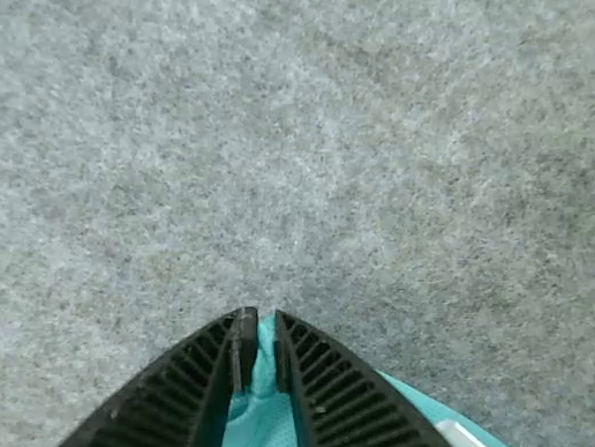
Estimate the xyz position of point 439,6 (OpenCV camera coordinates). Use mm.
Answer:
(36, -55, 136)

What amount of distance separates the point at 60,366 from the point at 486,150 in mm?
128

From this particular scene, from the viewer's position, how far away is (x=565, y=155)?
141 mm

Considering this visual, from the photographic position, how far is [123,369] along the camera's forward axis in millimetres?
142

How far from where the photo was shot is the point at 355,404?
93mm

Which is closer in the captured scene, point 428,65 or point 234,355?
point 234,355

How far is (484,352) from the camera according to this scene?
14.5 centimetres

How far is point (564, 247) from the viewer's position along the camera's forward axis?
0.470ft

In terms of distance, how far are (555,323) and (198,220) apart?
0.101 metres

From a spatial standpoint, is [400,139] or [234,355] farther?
[400,139]

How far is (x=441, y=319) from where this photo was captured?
0.472 feet

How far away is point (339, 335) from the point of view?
143mm

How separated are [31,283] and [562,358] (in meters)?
0.145

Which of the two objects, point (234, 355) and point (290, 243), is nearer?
point (234, 355)

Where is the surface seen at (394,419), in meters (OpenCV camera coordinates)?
(0.016, 0.033, 0.089)

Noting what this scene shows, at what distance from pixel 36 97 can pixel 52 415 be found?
0.086 m

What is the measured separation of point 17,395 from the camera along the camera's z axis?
142mm

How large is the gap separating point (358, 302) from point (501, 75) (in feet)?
0.227

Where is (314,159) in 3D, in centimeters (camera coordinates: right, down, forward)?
(0.4, -1.7, 13.8)

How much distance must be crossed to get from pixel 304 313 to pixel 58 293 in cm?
6.7

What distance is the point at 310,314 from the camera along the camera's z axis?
0.468 feet
